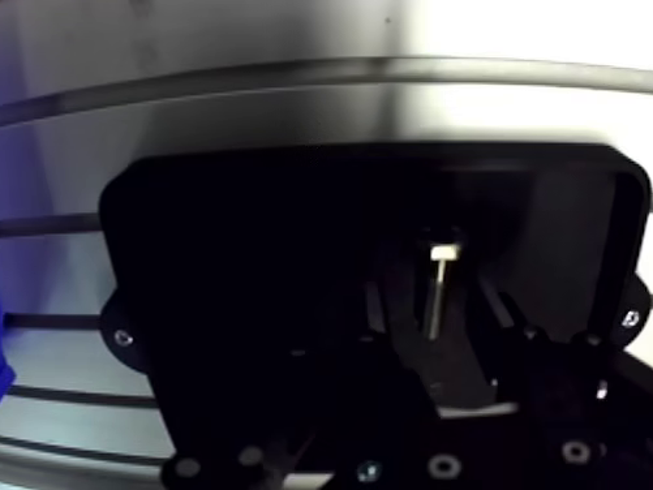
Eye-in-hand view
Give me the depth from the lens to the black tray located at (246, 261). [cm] Around 18.6 centimeters
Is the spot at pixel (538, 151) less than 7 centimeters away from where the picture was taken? No
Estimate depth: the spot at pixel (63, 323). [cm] Around 21.7 centimeters
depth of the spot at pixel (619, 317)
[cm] Around 18.3 centimeters
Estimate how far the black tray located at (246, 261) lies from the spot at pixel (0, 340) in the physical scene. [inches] Around 5.5 inches
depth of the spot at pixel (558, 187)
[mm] Around 169 millimeters
